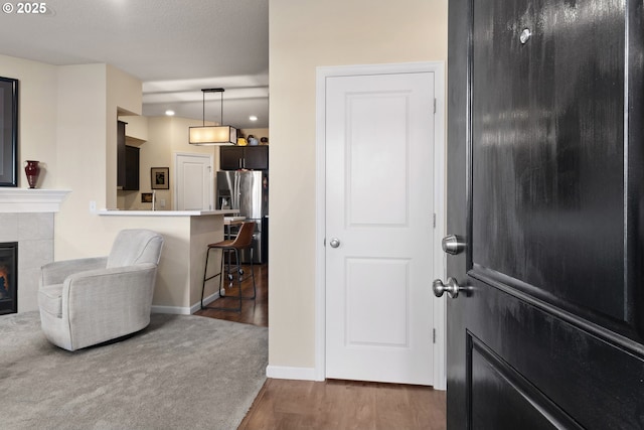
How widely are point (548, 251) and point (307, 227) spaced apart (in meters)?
1.91

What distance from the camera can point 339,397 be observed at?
2.15 meters

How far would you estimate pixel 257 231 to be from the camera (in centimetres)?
688

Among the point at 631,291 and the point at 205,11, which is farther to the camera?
the point at 205,11

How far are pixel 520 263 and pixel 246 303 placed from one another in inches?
154

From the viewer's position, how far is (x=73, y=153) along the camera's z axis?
394 cm

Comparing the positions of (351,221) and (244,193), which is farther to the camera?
(244,193)

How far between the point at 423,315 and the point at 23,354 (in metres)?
2.94

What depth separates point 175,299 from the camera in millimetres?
3781

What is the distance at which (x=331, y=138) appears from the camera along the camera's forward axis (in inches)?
91.7

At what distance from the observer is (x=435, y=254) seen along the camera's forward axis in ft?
7.37

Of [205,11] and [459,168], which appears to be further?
[205,11]

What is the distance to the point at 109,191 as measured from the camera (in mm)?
3961

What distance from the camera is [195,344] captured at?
290cm

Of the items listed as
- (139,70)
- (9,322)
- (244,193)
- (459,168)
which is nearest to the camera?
(459,168)

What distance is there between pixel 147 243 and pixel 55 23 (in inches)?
79.8

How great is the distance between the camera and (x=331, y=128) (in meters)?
2.33

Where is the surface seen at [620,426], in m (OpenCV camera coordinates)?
(0.33, 0.23, 0.39)

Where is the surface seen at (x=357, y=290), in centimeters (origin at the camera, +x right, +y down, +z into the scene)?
(23, 49, 233)

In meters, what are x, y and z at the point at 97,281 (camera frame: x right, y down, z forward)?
(-1.73, 0.51, 2.74)

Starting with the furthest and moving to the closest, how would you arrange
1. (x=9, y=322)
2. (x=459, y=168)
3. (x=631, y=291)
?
(x=9, y=322) → (x=459, y=168) → (x=631, y=291)

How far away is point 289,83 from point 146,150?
526 centimetres

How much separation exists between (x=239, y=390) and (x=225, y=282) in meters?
3.20
